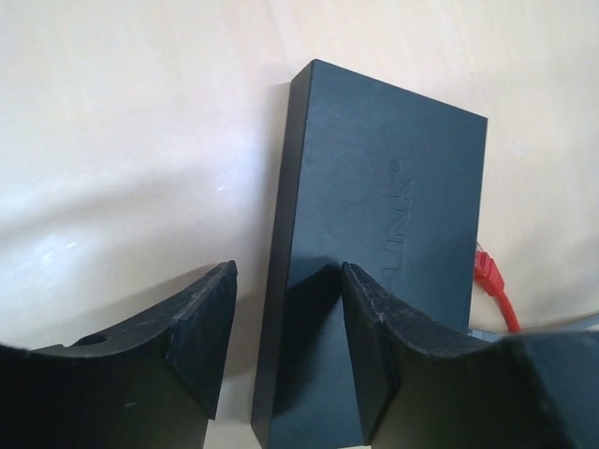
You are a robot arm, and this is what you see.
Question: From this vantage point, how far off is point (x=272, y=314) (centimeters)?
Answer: 14.7

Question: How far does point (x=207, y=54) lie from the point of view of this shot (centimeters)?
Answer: 15.1

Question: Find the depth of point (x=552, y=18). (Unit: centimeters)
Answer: 23.6

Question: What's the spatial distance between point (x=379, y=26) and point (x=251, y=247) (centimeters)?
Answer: 12.9

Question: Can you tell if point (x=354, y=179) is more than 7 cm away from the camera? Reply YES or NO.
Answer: YES

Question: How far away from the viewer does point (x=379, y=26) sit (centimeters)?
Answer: 18.4

